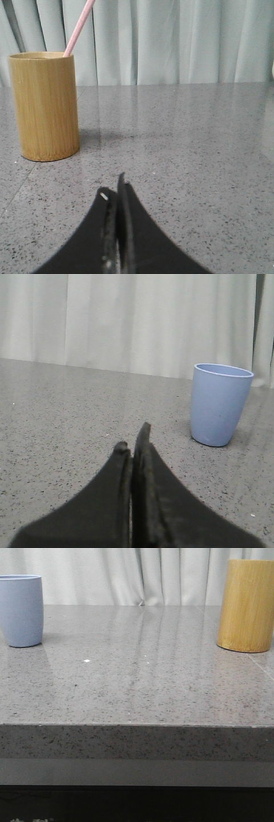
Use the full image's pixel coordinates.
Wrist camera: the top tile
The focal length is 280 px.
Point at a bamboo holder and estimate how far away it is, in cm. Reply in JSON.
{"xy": [45, 105], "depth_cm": 33.7}
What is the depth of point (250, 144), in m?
0.391
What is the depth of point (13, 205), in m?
0.282
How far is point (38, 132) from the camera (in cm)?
34.8
